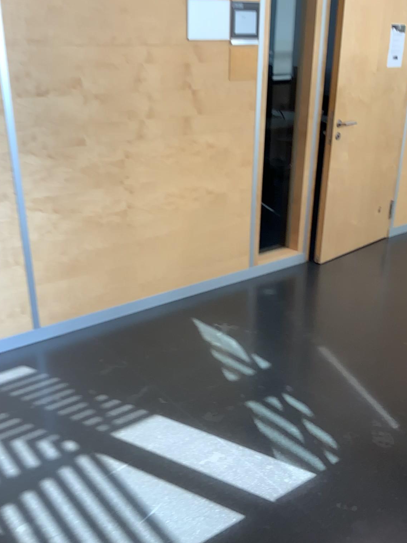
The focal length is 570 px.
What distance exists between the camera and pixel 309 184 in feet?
13.8

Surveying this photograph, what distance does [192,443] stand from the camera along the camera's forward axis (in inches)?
94.4

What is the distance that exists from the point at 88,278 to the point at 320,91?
2052 mm

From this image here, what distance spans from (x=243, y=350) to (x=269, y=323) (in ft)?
1.25

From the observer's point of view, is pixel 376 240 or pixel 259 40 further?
pixel 376 240

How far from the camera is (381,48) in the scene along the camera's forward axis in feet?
13.9

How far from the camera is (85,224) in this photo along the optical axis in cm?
325

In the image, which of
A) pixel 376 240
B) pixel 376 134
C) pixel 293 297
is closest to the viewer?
pixel 293 297

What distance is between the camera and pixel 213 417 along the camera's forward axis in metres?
2.57

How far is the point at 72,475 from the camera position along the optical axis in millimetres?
2201

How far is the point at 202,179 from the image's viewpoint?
3682 millimetres

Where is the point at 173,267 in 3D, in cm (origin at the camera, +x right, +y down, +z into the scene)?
(-20, -3, 375)

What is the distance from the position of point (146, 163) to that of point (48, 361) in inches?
49.9

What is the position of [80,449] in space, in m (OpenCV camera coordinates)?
(-0.51, 0.74, 2.35)

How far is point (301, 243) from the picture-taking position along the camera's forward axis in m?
4.38

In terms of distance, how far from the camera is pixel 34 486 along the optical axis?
7.04 ft

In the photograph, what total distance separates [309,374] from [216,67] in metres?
1.89

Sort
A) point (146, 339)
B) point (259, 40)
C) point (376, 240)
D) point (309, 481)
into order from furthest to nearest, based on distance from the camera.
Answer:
point (376, 240) > point (259, 40) > point (146, 339) > point (309, 481)

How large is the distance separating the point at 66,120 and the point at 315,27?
6.17 feet

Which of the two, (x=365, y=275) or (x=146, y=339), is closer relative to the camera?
(x=146, y=339)

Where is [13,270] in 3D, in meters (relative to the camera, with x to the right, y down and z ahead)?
(-1.02, -0.01, 3.05)

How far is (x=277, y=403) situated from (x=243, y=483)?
1.87ft

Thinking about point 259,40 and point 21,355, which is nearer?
point 21,355
